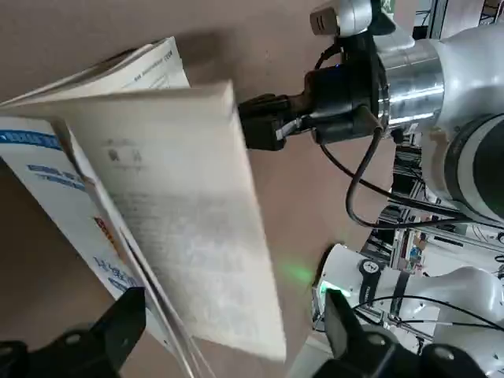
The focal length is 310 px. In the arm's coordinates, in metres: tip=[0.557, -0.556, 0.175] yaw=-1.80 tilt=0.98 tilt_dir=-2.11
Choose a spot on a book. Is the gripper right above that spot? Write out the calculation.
Book: pixel (130, 155)
Where the gripper would land: (237, 292)
Gap right in the image ≈ -0.025 m
Gap up in the image ≈ 0.071 m
Image right, in the arm's axes = (cos(yaw), sin(yaw)) = (cos(-1.80), sin(-1.80)) = (-0.227, -0.974)
Image up, in the arm's axes = (-sin(yaw), cos(yaw)) = (0.974, -0.227)
Move = gap right · image right + gap up · image up = -0.025 · (-0.227, -0.974) + 0.071 · (0.974, -0.227) = (0.075, 0.008) m
New position = tip + move = (0.557, -0.556) + (0.075, 0.008) = (0.632, -0.548) m
Length of the move = √(0.075² + 0.008²) = 0.075 m
Lined up (within 0.02 m)? 0.075 ≥ 0.02, so no
